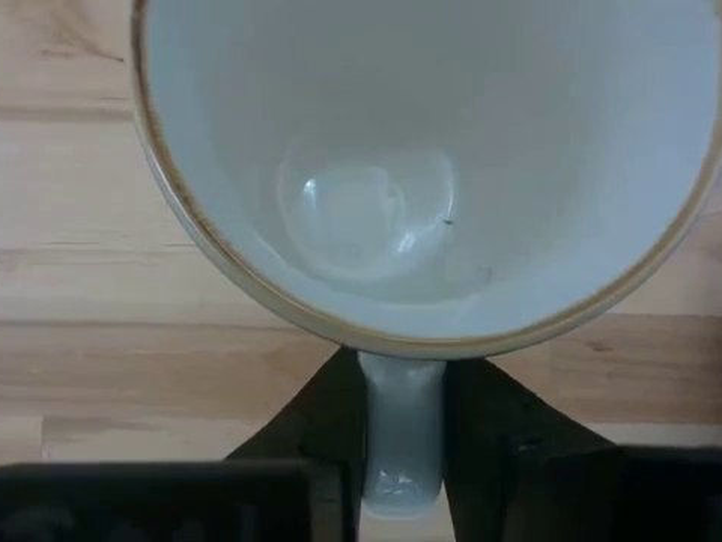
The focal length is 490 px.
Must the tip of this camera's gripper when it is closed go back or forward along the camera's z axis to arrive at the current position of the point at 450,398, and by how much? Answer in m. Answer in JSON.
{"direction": "back", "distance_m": 0.029}

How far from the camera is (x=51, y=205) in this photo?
7.12 inches

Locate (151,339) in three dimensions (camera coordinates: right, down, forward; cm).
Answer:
(-8.0, 2.6, 18.2)

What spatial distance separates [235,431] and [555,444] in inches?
5.79

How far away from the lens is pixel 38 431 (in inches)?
6.97

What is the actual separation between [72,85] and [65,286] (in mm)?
78

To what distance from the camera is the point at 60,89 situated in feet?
0.60

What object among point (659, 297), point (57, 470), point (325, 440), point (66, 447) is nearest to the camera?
point (57, 470)

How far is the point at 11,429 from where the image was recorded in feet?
0.58

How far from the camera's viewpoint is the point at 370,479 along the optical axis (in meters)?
0.09

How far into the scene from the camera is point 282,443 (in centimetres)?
6.2

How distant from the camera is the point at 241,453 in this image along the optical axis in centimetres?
6.0

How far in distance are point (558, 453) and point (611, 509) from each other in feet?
0.07

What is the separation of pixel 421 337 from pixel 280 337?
4.59 inches

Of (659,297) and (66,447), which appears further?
(659,297)

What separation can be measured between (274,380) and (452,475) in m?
0.12

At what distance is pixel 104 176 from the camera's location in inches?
7.21

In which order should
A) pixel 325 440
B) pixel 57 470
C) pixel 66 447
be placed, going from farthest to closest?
1. pixel 66 447
2. pixel 325 440
3. pixel 57 470

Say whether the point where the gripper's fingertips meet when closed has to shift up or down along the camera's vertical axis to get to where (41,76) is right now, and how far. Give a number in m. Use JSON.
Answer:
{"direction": "up", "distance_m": 0.094}

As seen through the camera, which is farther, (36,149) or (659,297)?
(659,297)

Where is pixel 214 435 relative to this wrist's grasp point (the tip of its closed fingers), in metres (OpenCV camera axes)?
(-0.062, 0.044, 0.074)

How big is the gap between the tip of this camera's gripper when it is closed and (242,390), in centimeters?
9.5

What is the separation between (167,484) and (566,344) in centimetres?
18.9

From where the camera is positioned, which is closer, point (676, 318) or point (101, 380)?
point (101, 380)

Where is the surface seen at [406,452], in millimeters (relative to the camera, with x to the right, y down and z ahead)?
(8, 32, 86)

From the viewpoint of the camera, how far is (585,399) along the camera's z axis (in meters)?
0.20

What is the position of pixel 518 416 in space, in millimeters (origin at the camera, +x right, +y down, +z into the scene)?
(22, 21, 70)
